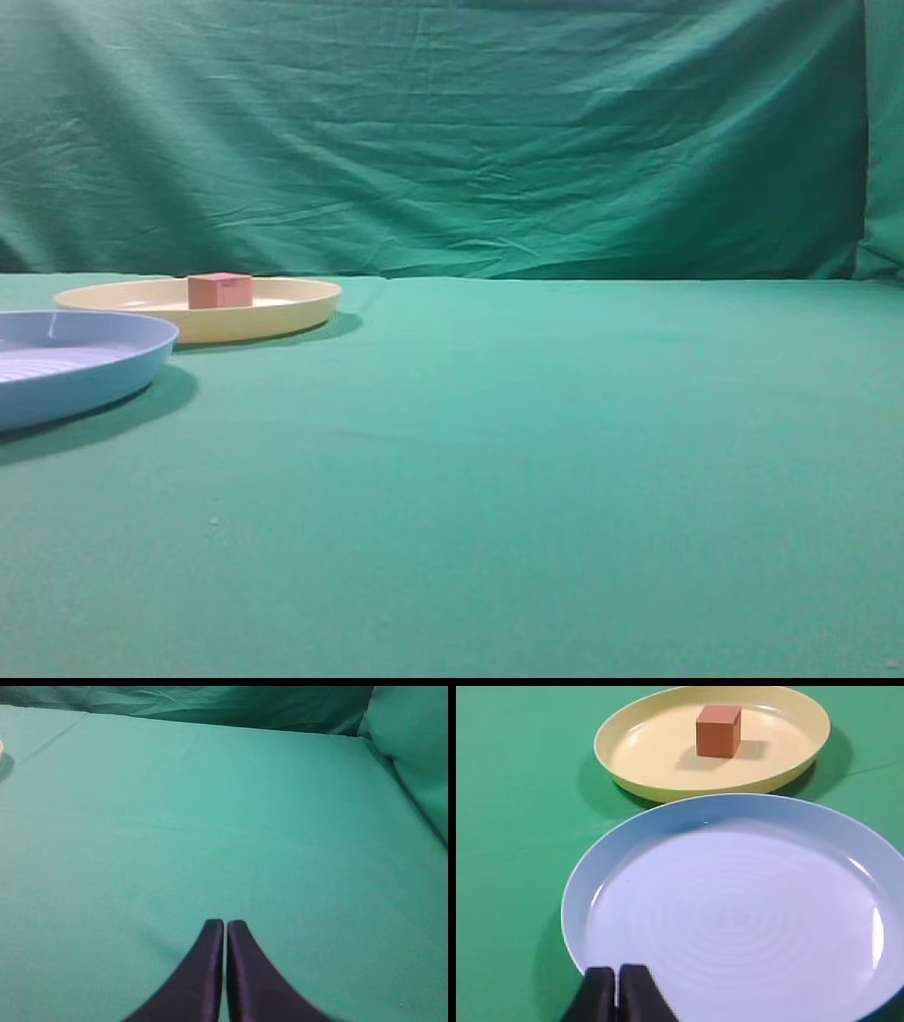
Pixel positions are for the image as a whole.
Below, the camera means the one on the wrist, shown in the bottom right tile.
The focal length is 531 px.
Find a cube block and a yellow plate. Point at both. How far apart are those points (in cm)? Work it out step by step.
Cube block: pixel (718, 732), depth: about 45.0 cm
Yellow plate: pixel (642, 775), depth: about 46.0 cm
Gap across the image: about 7.2 cm
Depth gap = 46.0 - 45.0 = 1.0 cm
Distance = sqrt(gap across the image^2 + depth gap^2) = sqrt(7.2^2 + 1.0^2) = 7.3 cm
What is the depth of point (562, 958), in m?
0.317
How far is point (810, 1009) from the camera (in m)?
0.264
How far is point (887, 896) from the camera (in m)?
0.301
